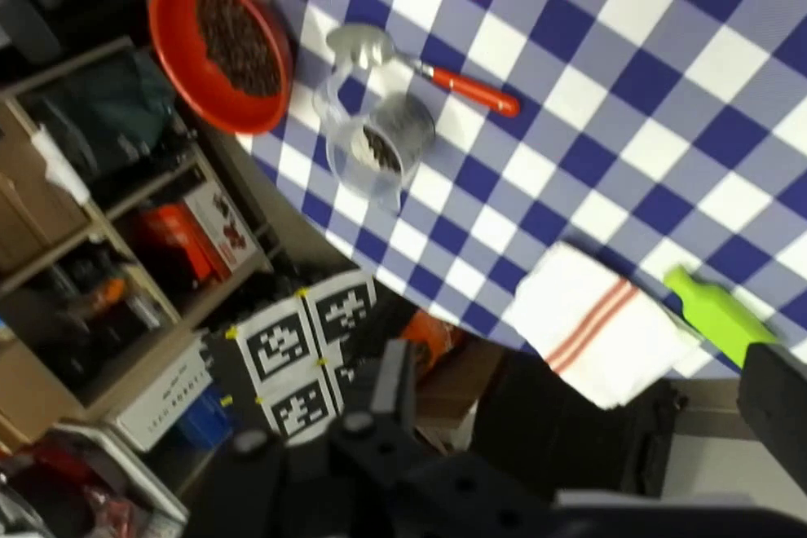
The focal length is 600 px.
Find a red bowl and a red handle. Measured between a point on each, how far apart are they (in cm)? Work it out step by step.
Red bowl: pixel (239, 112), depth ~ 67.0 cm
Red handle: pixel (449, 80), depth ~ 55.6 cm
Gap across the image ~ 23.8 cm
Depth gap = 67.0 - 55.6 = 11.4 cm
Distance = sqrt(gap across the image**2 + depth gap**2) = sqrt(23.8**2 + 11.4**2) = 26.4 cm
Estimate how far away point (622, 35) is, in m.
0.474
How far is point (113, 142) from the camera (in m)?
1.572
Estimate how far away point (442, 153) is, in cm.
61.9
